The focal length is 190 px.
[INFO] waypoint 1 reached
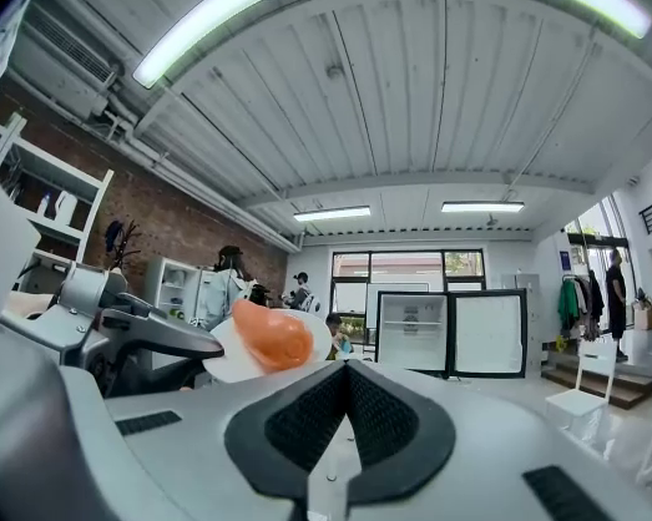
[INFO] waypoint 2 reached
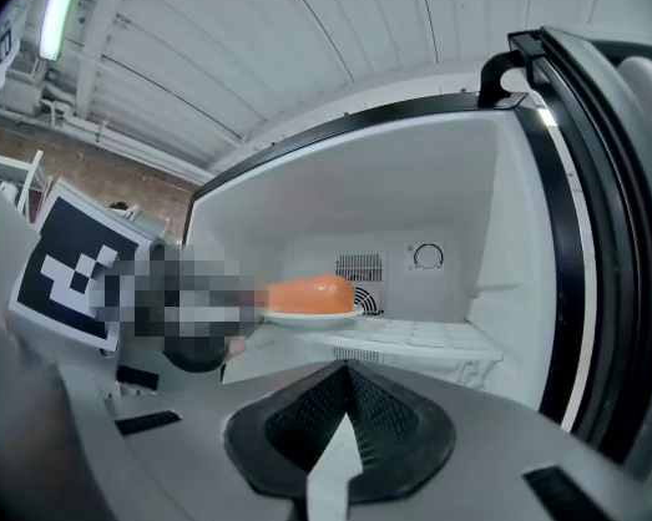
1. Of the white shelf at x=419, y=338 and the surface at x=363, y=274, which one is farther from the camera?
It would be the surface at x=363, y=274.
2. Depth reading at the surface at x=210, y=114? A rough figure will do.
Looks like 5 feet.
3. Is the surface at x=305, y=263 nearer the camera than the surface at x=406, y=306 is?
nope
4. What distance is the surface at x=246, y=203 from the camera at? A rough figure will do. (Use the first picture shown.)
I'd say 10 feet.
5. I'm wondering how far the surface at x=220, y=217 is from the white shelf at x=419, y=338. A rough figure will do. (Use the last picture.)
That's roughly 1 foot.
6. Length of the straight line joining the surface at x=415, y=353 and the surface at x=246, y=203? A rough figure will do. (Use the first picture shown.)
That's roughly 10 feet.
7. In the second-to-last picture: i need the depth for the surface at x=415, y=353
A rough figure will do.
It's about 3 feet away.
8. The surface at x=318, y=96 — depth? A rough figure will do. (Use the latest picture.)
Approximately 5 feet.
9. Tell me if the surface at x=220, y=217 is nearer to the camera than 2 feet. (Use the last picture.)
yep
